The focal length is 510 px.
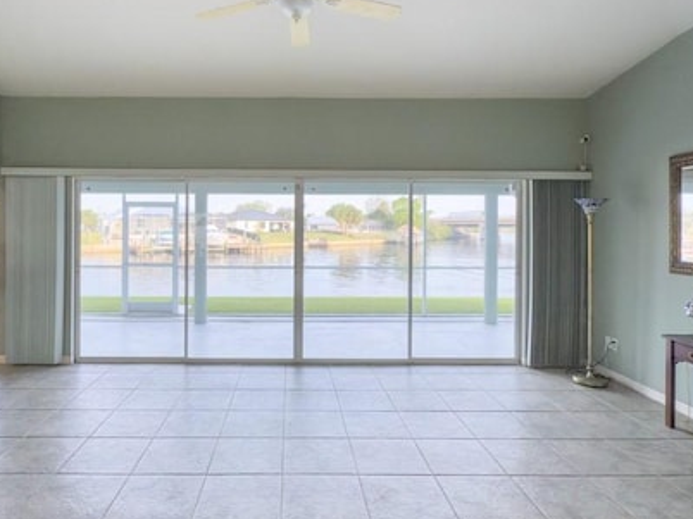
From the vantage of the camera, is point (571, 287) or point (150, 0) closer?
point (150, 0)

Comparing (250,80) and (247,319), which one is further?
(247,319)

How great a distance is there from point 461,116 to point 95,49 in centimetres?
379

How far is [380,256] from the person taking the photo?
6007 millimetres

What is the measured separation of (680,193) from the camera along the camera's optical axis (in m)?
4.54

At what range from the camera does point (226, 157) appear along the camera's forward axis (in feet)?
17.6

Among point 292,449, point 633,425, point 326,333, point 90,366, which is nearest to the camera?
point 292,449

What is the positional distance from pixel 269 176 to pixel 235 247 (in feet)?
3.06

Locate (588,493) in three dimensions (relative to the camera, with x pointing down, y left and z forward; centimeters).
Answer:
(135, -138, 321)

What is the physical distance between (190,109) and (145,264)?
73.8 inches

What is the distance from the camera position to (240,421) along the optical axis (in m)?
4.01

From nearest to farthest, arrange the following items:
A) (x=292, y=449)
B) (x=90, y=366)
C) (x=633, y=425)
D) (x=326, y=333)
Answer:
(x=292, y=449) < (x=633, y=425) < (x=90, y=366) < (x=326, y=333)

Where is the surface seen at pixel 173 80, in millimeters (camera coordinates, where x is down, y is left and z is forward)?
(-1831, 1775, 4895)

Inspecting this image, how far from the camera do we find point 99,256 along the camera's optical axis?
218 inches

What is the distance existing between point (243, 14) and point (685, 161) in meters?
3.80

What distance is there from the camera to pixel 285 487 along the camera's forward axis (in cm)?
305

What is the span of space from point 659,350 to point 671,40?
8.85ft

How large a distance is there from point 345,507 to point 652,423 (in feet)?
9.26

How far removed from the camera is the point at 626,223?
17.3 ft

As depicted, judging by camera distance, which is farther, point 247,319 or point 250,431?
point 247,319

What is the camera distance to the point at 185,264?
5.67 m

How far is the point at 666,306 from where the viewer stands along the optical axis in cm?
479

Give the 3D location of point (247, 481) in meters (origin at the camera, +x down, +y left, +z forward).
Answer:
(1.33, 0.61, 3.09)
